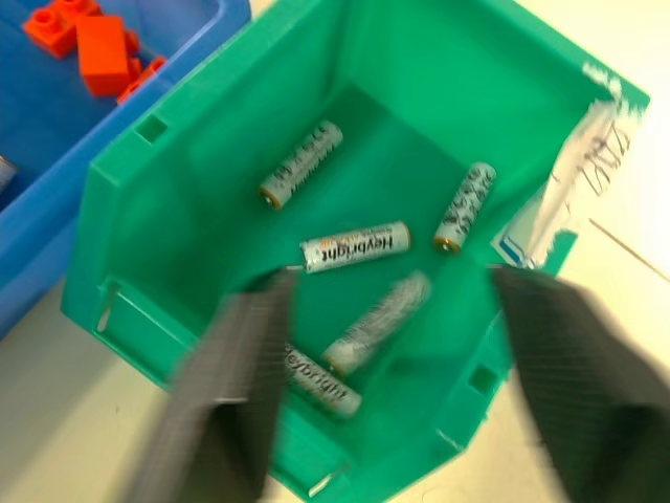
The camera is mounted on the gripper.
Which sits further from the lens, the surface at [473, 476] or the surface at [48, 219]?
surface at [473, 476]
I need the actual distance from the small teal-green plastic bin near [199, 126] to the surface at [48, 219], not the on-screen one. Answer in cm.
6.0
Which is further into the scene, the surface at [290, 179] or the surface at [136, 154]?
surface at [290, 179]
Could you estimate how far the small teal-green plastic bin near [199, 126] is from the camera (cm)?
13.2
